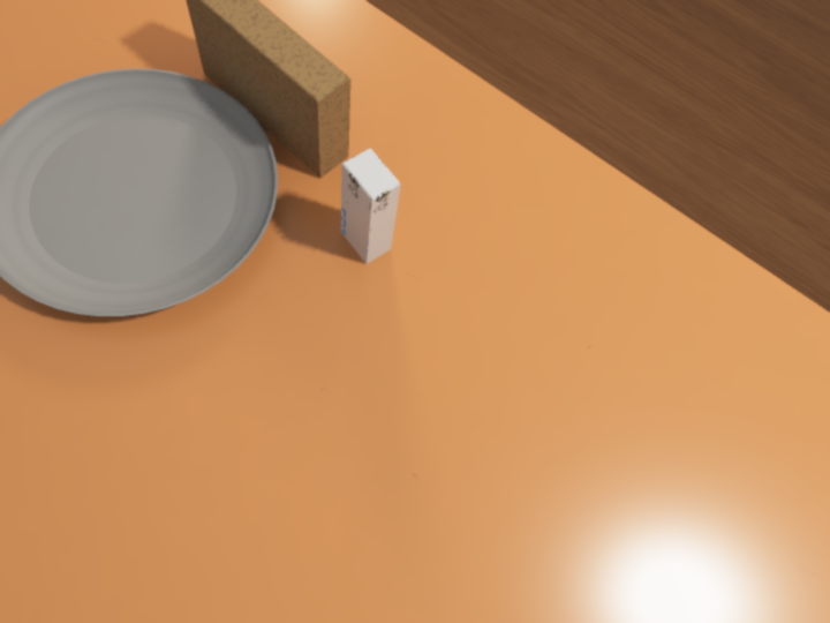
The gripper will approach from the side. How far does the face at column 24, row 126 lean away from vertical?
about 58 degrees
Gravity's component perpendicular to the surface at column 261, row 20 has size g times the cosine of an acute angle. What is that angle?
about 0 degrees
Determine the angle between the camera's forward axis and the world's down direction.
about 24 degrees
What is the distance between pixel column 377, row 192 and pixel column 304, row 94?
about 8 cm
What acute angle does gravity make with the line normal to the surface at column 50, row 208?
about 0 degrees
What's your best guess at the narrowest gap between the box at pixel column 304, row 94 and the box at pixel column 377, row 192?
about 4 cm
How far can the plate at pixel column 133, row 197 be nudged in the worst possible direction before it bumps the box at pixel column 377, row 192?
about 4 cm
